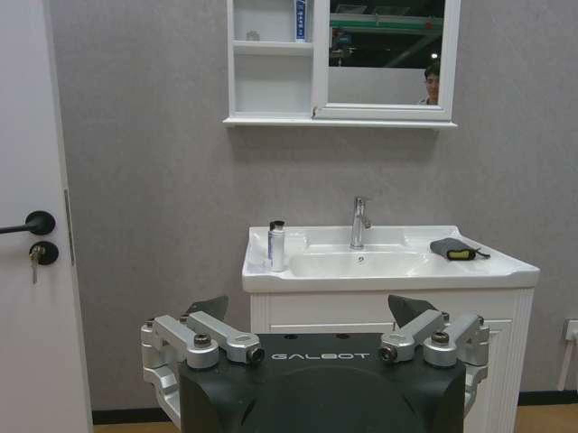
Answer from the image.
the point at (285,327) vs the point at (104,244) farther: The point at (104,244)
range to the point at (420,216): 1.4 m
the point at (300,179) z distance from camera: 1.3 m
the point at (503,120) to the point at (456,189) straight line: 0.3 m
